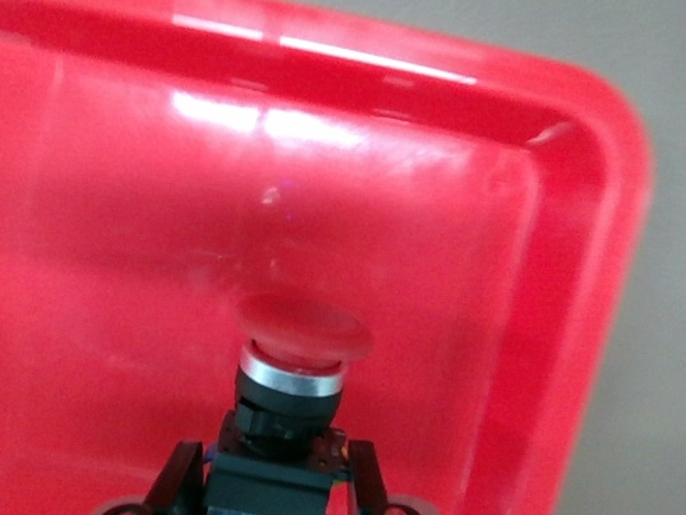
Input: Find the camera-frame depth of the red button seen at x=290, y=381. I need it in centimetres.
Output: around 13.5 cm
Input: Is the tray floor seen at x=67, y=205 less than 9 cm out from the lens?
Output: no
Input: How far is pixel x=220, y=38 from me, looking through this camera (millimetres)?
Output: around 167 mm
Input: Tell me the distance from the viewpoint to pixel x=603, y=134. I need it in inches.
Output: around 7.0 in
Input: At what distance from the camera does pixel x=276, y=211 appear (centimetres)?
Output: around 20.1 cm
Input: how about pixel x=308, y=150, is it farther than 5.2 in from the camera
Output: yes
